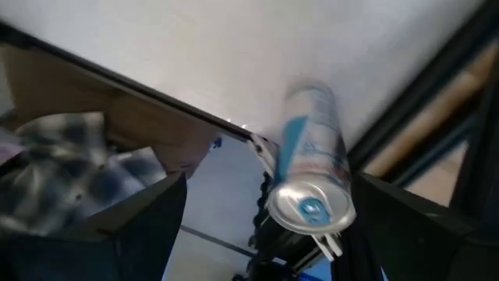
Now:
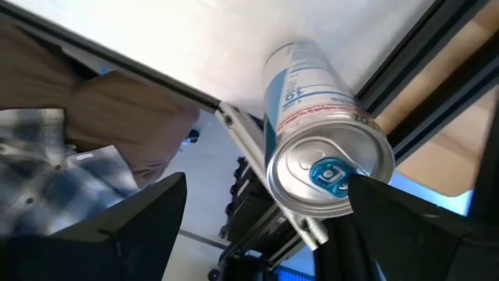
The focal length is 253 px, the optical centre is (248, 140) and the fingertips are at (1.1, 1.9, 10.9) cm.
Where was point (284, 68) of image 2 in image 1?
[305, 114]
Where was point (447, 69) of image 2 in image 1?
[446, 110]
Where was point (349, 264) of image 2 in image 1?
[358, 273]
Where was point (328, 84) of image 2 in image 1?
[332, 146]
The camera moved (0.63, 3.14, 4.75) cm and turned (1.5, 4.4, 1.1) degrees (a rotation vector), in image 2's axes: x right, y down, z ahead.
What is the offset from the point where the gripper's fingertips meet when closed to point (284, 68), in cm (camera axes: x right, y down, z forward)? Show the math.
Match in image 1: (305, 114)
Lens distortion: small
With the camera's turn undone = (305, 114) rotated by (-1.5, -4.4, -1.1) degrees = (284, 120)
Disparity in y = 120 - 68 = 52 px
Pixels from centre = 120 - 140 = -20 px
Depth = (focal length × move down - pixels from centre × move ahead) / disparity = (253 × 3.14 - (-20) × 4.75) / 52 = (794.42 - (-95)) / 52 = 889.42 / 52 = 17.1 cm
Right of the camera = (x - centre x) × depth / focal length = (284 - 248) × 17.1 / 253 = 2.4 cm
Down from the camera = (y - centre y) × depth / focal length = (68 - 140) × 17.1 / 253 = -4.9 cm
Offset = (right, down, depth) - fingertips = (2.4, -4.9, 17.1) - (1.1, 1.9, 10.9) = (1.3, -6.8, 6.2) cm
If I closed now, would that point be between the fingertips? no
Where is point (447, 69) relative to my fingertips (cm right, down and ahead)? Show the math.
Match in image 1: (446, 110)
Lens distortion: small
With the camera's turn undone = (446, 110) rotated by (-1.5, -4.4, -1.1) degrees = (415, 115)
Disparity in y = 115 - 69 = 46 px
Pixels from centre = 115 - 140 = -25 px
Depth = (focal length × move down - pixels from centre × move ahead) / disparity = (253 × 3.14 - (-25) × 4.75) / 46 = (794.42 - (-118.75)) / 46 = 913.17 / 46 = 19.9 cm
Right of the camera = (x - centre x) × depth / focal length = (447 - 248) × 19.9 / 253 = 15.7 cm
Down from the camera = (y - centre y) × depth / focal length = (69 - 140) × 19.9 / 253 = -5.6 cm
Offset = (right, down, depth) - fingertips = (15.7, -5.6, 19.9) - (1.1, 1.9, 10.9) = (14.6, -7.5, 9.0) cm
If I closed now, would that point be between the fingertips? no
